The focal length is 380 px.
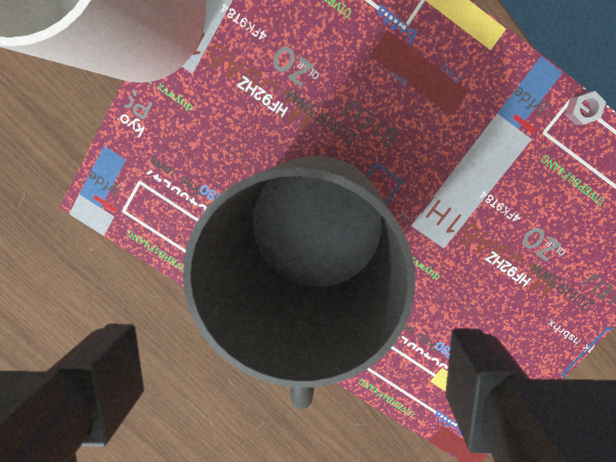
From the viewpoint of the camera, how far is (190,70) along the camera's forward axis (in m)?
0.234

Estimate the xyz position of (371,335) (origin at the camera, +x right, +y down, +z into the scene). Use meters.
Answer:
(0.028, 0.046, 0.165)

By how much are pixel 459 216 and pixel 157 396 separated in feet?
0.839

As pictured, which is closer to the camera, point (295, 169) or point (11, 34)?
point (295, 169)

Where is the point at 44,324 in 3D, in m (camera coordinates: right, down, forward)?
(-0.192, 0.069, 0.287)

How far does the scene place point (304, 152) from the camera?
23.9 cm

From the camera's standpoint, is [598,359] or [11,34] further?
[598,359]

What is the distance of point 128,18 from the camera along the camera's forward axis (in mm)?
164

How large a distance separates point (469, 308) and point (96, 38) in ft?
0.834

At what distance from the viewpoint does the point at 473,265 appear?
0.246 metres

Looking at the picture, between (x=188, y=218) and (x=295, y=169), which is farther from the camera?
(x=188, y=218)

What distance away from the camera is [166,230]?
260 millimetres

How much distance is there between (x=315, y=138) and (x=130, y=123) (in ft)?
0.386

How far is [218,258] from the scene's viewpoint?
0.183m

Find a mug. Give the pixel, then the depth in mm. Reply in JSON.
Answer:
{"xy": [300, 275], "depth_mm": 254}

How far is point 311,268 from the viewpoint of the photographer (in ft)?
0.828

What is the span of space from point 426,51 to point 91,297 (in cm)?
27.7

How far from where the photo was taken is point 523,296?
0.812 feet

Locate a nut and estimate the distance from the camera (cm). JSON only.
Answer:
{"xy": [593, 111], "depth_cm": 21.4}
